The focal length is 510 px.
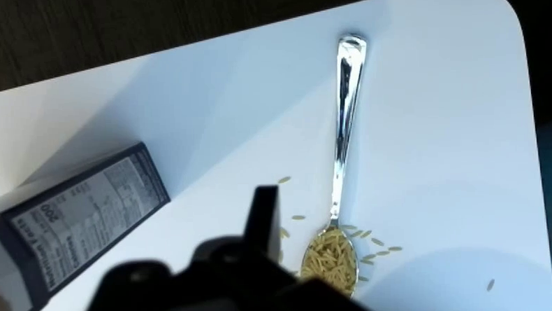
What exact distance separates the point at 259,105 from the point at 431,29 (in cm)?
11.2

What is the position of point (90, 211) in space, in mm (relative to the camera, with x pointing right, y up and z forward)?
(-93, -28, 269)

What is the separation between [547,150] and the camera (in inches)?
19.45

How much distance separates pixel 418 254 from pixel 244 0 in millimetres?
694

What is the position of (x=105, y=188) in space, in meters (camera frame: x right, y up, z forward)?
(-0.092, -0.017, 0.287)

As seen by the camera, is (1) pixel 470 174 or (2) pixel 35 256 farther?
(1) pixel 470 174

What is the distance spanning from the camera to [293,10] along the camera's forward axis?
895 millimetres

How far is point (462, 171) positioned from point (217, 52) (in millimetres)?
165

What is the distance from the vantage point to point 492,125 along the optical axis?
0.291 metres

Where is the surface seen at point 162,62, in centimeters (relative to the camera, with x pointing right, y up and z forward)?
(-7.0, 5.8, 32.4)

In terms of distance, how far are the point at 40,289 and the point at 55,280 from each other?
0.033ft

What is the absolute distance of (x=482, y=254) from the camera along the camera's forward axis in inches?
12.29

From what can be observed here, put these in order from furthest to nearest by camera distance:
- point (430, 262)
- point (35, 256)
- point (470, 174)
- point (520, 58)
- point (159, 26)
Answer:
point (159, 26) → point (430, 262) → point (470, 174) → point (520, 58) → point (35, 256)

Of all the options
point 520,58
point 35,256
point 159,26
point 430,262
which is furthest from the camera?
point 159,26

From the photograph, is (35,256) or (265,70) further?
(265,70)

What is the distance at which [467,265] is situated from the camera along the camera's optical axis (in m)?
0.316

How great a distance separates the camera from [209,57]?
317 mm

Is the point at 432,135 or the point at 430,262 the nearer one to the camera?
the point at 432,135

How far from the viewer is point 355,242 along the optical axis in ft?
1.078

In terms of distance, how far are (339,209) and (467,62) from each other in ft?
0.389

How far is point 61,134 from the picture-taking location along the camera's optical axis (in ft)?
1.153

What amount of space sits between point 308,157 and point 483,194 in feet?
0.359

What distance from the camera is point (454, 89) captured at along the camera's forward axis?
0.290m
